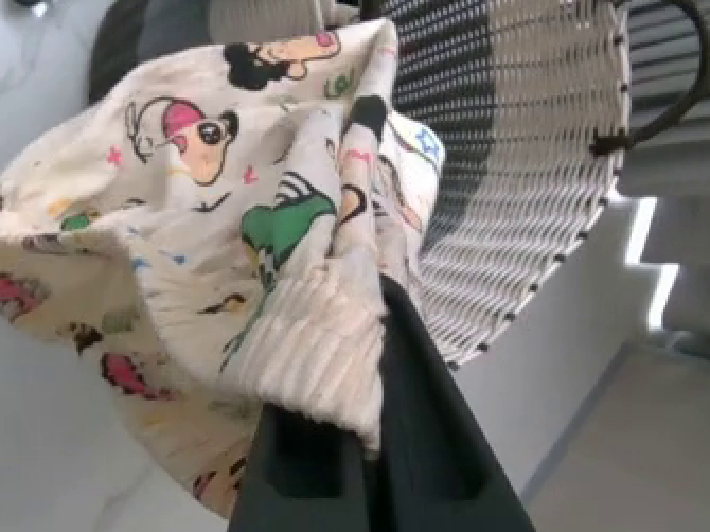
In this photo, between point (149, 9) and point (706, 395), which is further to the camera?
point (706, 395)

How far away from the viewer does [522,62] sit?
694 millimetres

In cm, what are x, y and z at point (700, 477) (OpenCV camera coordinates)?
(58.2, 35.9, 118.6)

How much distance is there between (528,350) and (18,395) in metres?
0.866

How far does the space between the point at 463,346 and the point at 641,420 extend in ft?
2.987

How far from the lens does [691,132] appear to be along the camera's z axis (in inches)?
45.11

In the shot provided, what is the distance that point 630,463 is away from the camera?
4.118 ft

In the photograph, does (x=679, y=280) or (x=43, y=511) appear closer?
(x=43, y=511)

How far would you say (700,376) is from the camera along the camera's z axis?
1334 mm

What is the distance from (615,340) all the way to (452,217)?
2.773 feet

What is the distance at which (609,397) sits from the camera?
137.5 centimetres

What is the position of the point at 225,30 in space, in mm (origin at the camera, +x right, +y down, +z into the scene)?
(-94, -171, 501)

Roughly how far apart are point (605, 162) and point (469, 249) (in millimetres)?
138

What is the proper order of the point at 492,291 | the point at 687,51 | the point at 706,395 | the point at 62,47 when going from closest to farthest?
the point at 492,291
the point at 62,47
the point at 687,51
the point at 706,395

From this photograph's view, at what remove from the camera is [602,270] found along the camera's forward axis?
1366mm

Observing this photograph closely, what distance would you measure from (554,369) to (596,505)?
0.249 metres

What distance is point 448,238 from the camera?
2.281 ft

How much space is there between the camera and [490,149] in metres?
0.730

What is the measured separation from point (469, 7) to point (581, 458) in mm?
904

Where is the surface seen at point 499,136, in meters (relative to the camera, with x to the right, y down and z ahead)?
(0.146, -0.131, 0.724)

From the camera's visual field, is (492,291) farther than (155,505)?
No

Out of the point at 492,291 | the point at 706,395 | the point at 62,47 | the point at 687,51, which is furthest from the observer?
the point at 706,395

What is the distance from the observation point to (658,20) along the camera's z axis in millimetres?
1076
